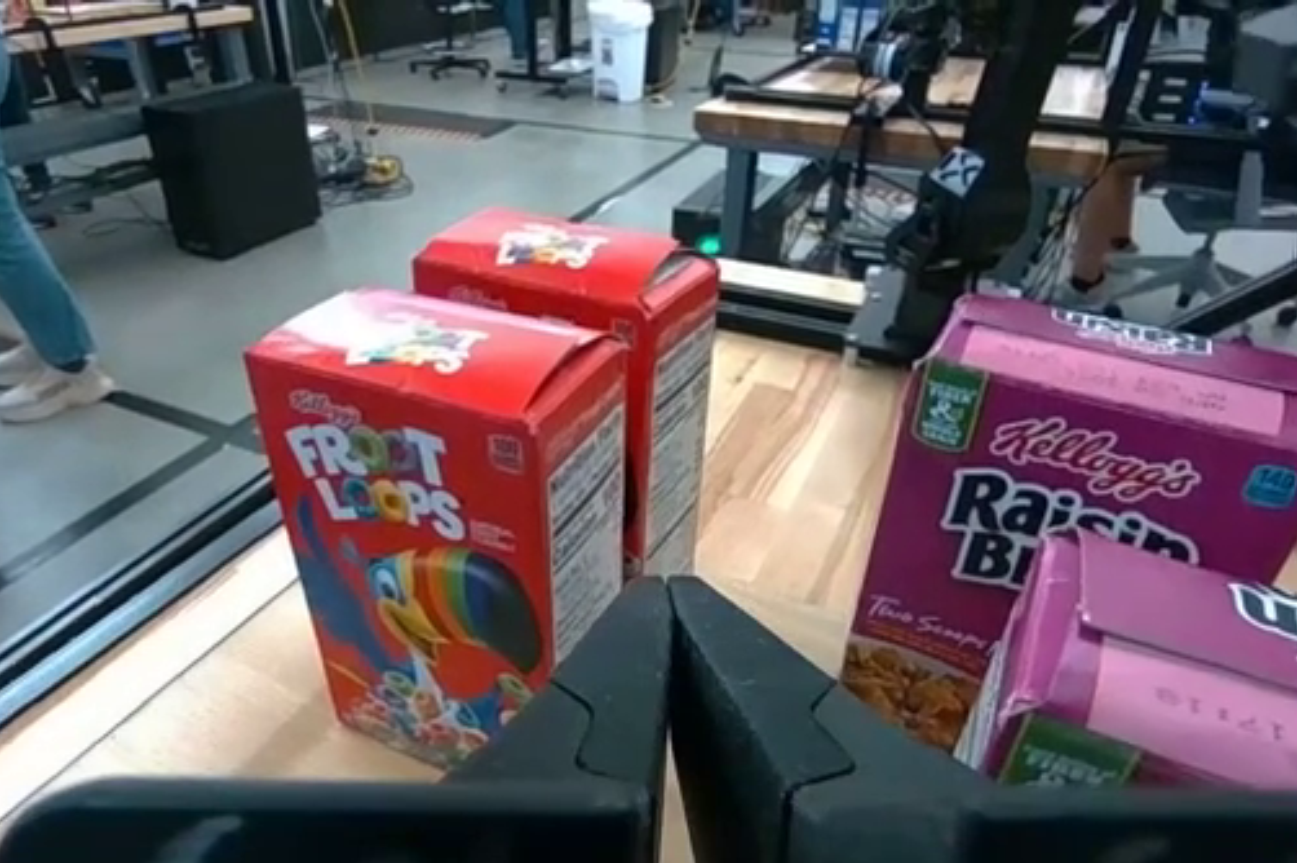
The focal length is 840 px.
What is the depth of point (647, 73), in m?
5.523
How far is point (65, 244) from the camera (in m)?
3.458
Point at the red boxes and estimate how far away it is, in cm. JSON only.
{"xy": [463, 518], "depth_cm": 17.3}
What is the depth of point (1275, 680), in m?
0.095
